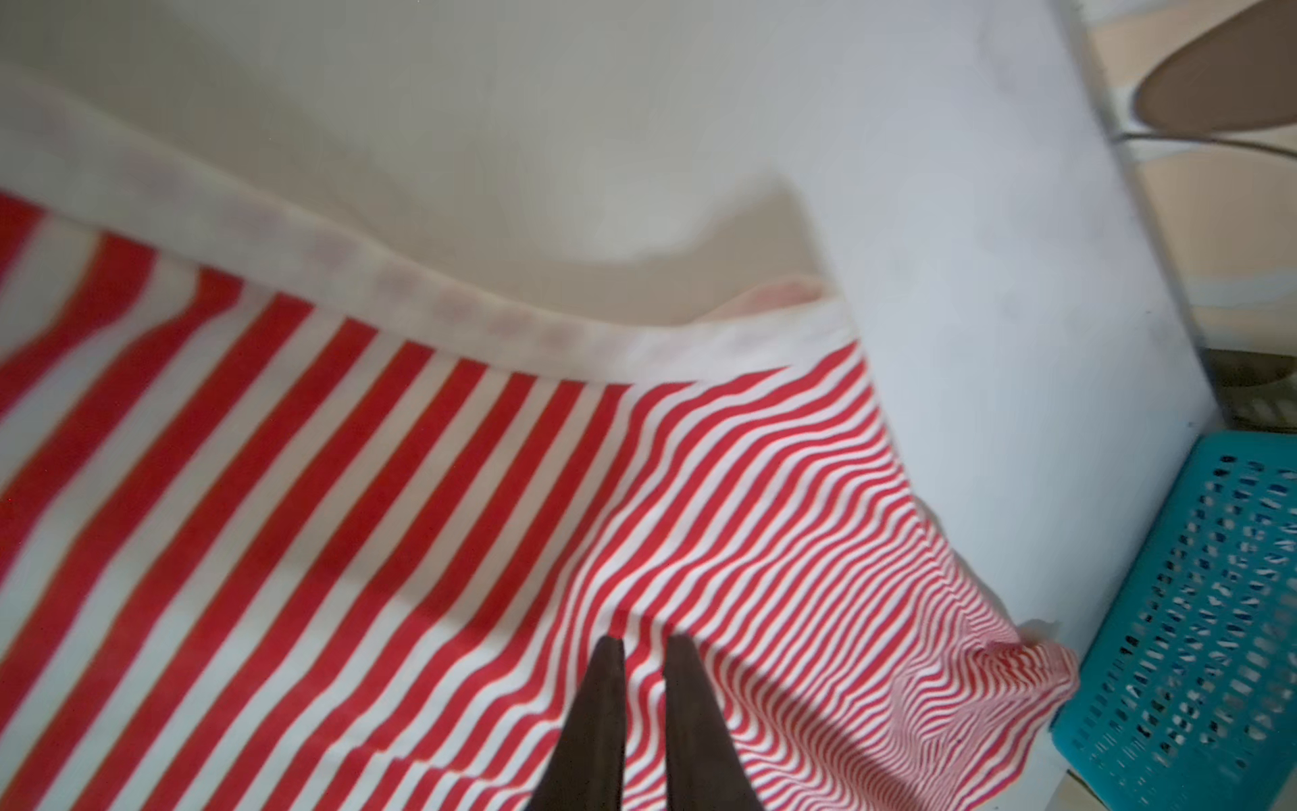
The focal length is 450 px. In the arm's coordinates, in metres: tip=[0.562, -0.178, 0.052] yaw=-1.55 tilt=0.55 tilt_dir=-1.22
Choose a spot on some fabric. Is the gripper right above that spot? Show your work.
Fabric: pixel (335, 528)
Where the gripper would land: (592, 590)
Error right in the picture ≈ -0.049 m
Error up in the picture ≈ 0.030 m
Picture right, in the arm's axes = (cos(yaw), sin(yaw)) = (cos(-1.55), sin(-1.55)) = (0.021, -1.000)
Picture up, in the arm's axes = (-sin(yaw), cos(yaw)) = (1.000, 0.021)
Move = error right × picture right + error up × picture up = -0.049 × (0.021, -1.000) + 0.030 × (1.000, 0.021) = (0.029, 0.050) m
Goal = tip + move = (0.562, -0.178) + (0.029, 0.050) = (0.591, -0.128) m
Length of the move = √(0.029² + 0.050²) = 0.058 m
Lined up (within 0.02 m)? 0.058 ≥ 0.02, so no
